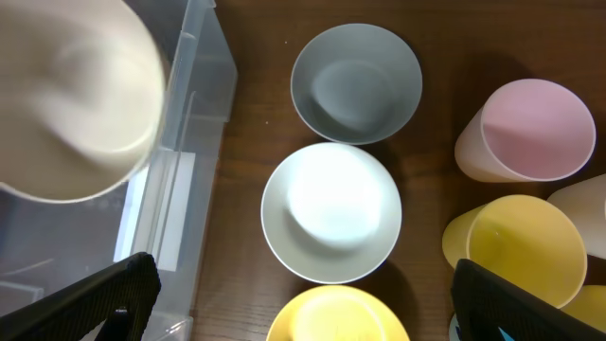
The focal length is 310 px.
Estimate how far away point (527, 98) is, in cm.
24.1
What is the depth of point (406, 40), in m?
0.33
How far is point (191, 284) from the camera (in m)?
0.31
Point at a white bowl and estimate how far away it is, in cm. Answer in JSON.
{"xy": [331, 205], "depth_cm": 30.4}
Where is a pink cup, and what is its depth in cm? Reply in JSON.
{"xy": [526, 138], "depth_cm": 27.3}
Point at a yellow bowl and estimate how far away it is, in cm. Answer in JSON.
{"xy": [335, 313], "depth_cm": 28.6}
